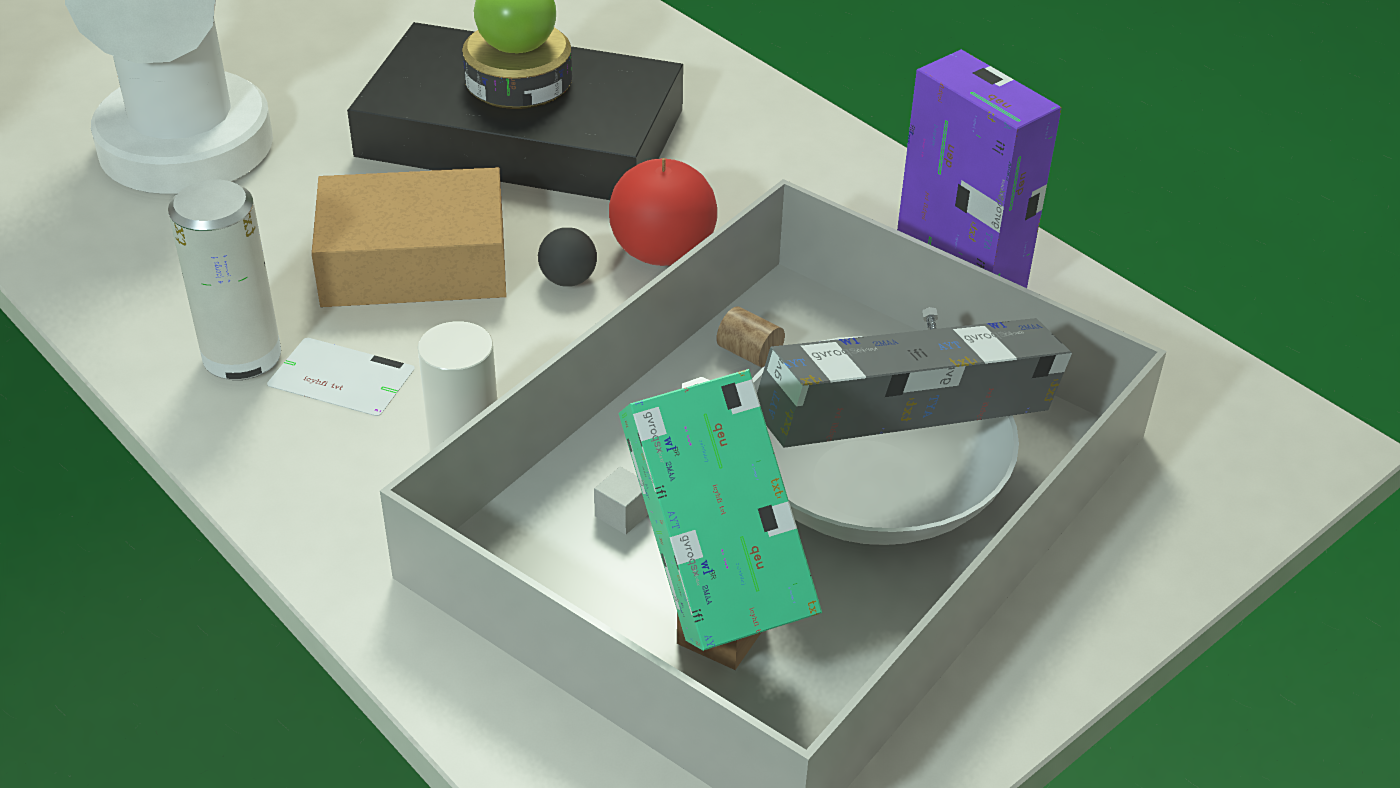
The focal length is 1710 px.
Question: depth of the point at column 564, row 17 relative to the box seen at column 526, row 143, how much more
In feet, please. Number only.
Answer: 0.7

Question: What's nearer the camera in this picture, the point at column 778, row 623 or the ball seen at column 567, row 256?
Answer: point at column 778, row 623

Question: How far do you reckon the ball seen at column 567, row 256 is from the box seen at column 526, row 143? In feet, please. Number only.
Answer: 0.5

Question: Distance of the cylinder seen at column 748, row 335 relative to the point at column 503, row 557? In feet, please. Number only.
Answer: 0.8

